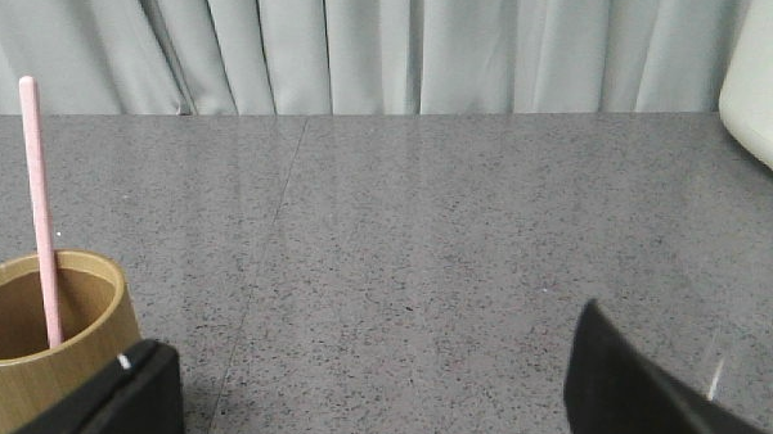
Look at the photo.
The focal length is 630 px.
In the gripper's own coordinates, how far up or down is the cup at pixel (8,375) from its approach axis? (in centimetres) down by 8.7
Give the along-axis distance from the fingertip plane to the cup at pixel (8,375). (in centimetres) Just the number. 12.3
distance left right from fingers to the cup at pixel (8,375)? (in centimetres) left by 14.8
